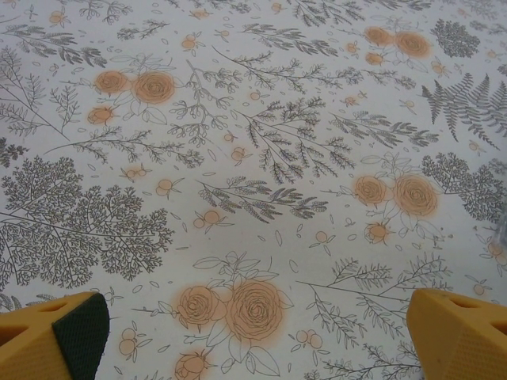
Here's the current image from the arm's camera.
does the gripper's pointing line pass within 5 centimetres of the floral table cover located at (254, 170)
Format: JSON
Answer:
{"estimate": true}
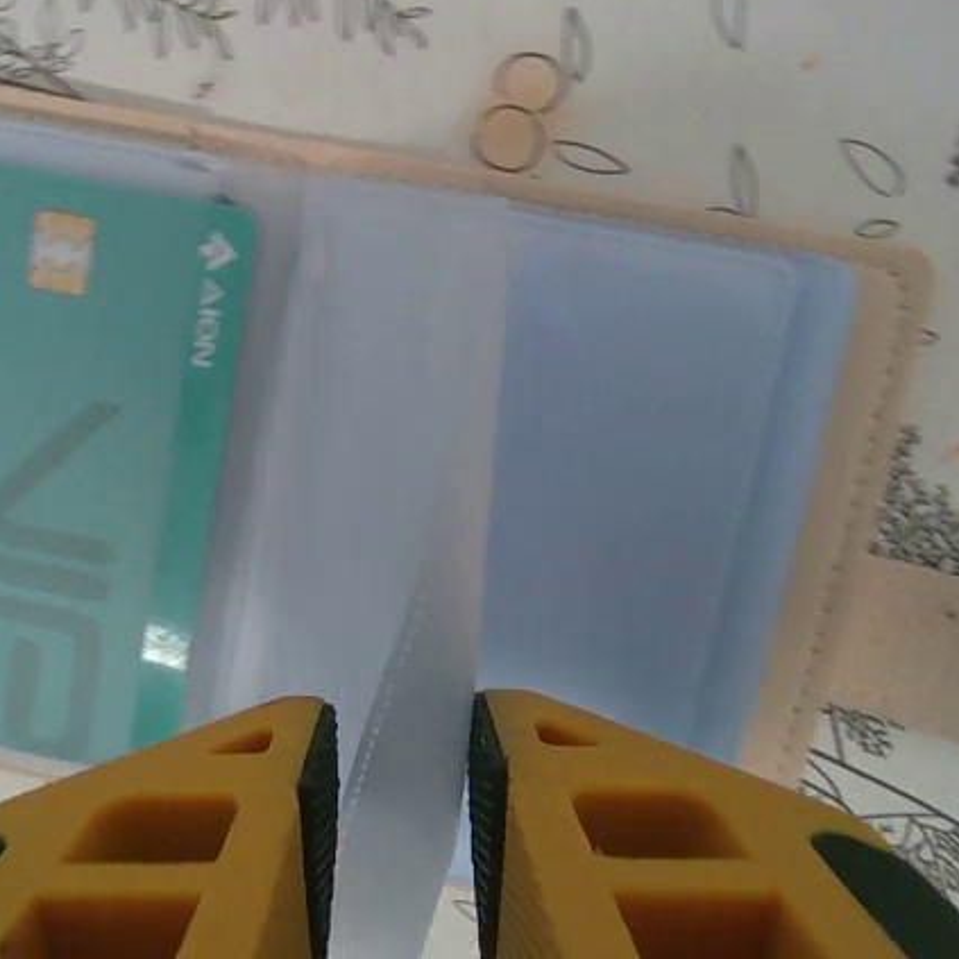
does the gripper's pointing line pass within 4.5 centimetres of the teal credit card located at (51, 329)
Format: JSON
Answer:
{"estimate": false}
